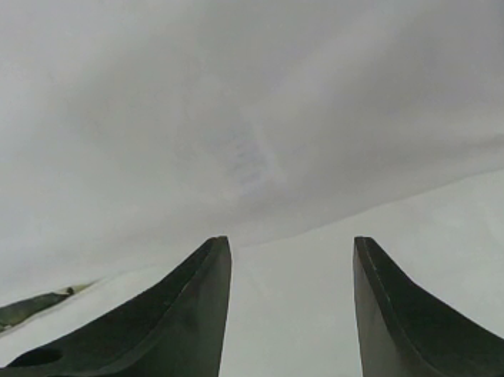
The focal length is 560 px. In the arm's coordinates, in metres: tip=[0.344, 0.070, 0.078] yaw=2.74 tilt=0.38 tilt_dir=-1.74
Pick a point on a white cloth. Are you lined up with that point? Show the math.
White cloth: at (290, 44)
Going straight down, the gripper lands at: (311, 147)
Offset right in the picture ≈ -0.006 m
Offset up in the picture ≈ 0.038 m
Picture right, in the arm's axes = (cos(yaw), sin(yaw)) = (cos(2.74), sin(2.74)) = (-0.920, 0.391)
Picture up, in the arm's axes = (-sin(yaw), cos(yaw)) = (-0.391, -0.920)
Move = offset right × picture right + offset up × picture up = -0.006 × (-0.920, 0.391) + 0.038 × (-0.391, -0.920) = (-0.009, -0.037) m
Target = tip + move = (0.344, 0.070) + (-0.009, -0.037) = (0.335, 0.033) m
Length of the move = √((-0.009)² + (-0.037)²) = 0.038 m
Lined up (within 0.02 m)? 0.038 ≥ 0.02, so no
